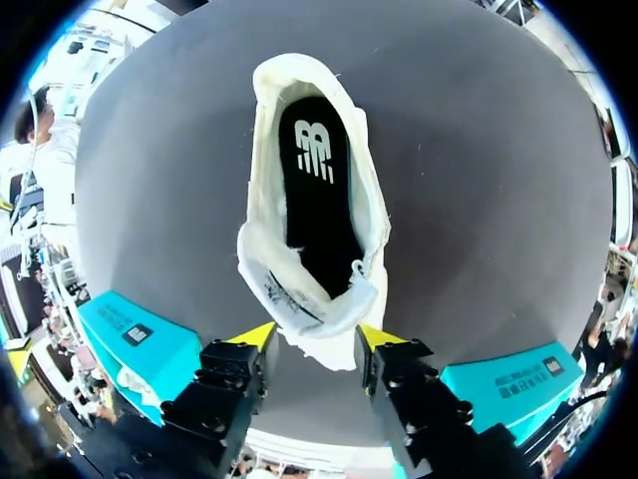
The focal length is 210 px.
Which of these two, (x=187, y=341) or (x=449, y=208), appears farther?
(x=187, y=341)

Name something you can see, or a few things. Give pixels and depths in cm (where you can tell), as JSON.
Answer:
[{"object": "tongue", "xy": [310, 319]}, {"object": "insole", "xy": [314, 200], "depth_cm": 17.9}]

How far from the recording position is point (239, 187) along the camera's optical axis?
0.744 feet

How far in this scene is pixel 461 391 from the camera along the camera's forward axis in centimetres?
18.3

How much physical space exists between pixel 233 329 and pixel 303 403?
0.189 meters

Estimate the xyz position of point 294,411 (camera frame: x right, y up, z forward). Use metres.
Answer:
(-0.044, -0.323, 0.313)

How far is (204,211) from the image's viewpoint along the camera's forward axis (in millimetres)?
242

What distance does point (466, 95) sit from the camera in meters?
0.154

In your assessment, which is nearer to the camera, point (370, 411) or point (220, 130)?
point (220, 130)

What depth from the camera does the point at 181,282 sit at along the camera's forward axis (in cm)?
27.8

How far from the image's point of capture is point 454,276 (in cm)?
20.9

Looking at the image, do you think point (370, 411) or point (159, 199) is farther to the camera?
point (370, 411)

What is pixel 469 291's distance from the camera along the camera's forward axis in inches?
8.24

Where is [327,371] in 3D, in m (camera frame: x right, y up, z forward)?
(0.015, -0.187, 0.270)

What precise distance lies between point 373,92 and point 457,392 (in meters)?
0.386

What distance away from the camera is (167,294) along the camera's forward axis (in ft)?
0.962

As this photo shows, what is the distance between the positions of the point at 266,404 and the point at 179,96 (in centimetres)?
56.3

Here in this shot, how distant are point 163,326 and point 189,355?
3.07 inches
